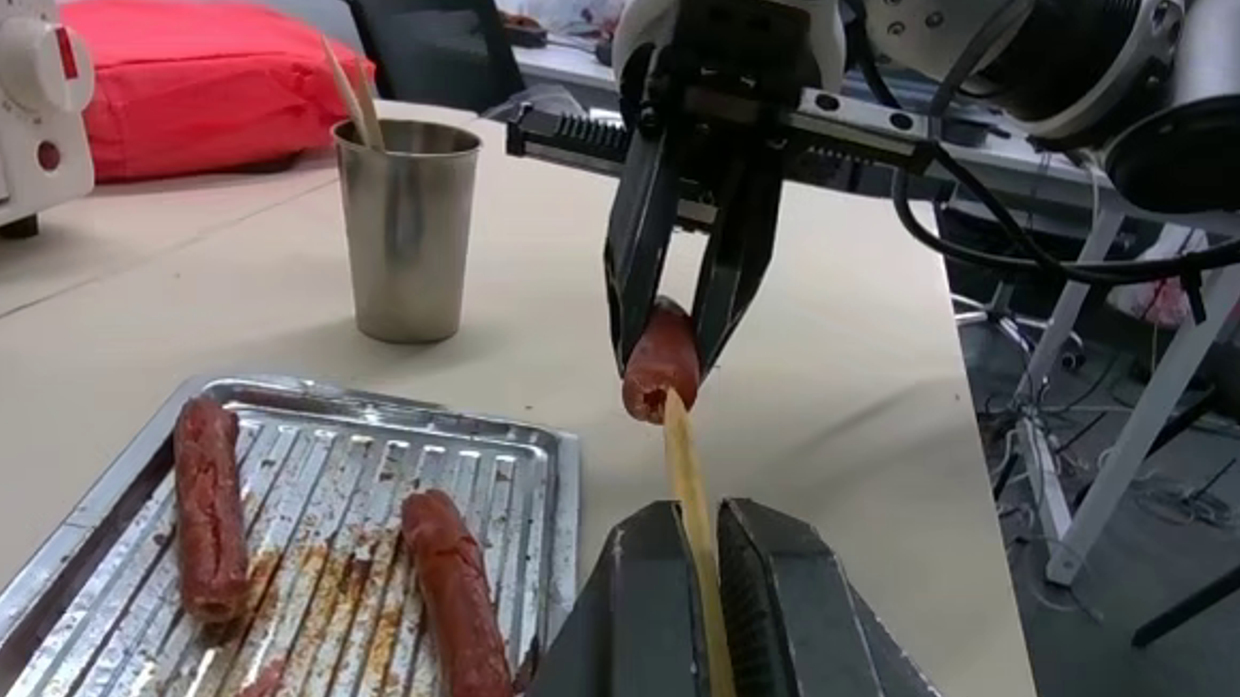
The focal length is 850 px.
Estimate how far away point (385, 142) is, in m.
0.392
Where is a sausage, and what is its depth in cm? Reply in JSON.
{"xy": [450, 561], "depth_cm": 23.8}
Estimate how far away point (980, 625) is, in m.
0.281
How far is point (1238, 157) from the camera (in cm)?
29.3
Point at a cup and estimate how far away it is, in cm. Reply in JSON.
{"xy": [407, 191], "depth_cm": 35.8}
